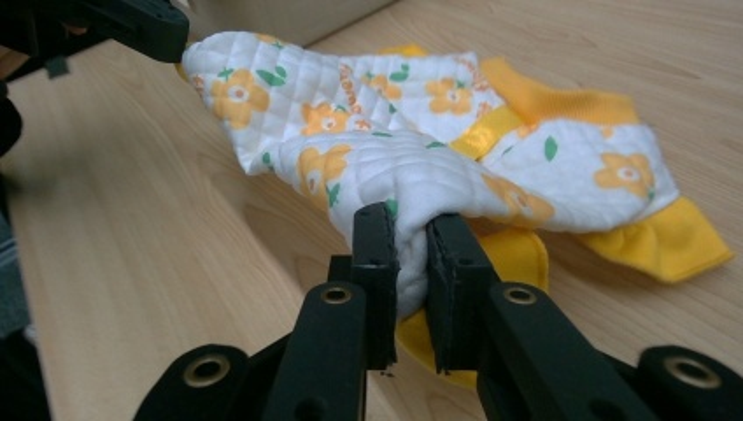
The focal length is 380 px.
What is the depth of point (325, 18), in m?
0.345
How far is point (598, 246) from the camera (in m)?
0.167
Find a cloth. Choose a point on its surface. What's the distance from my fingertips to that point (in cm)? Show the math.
Where the fingertips would meet: pixel (400, 232), depth ≈ 11.2 cm
Cloth: pixel (416, 153), depth ≈ 13.2 cm
Ahead = object depth - fingertip depth = 13.2 - 11.2 = 2.0 cm
Right of the fingertips ≈ 0.7 cm
Down from the fingertips ≈ -2.6 cm
Total distance = √(ahead² + right² + down²) = √(2.0² + 0.7² + (-2.6)²) = 3.4 cm
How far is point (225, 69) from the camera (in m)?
0.181
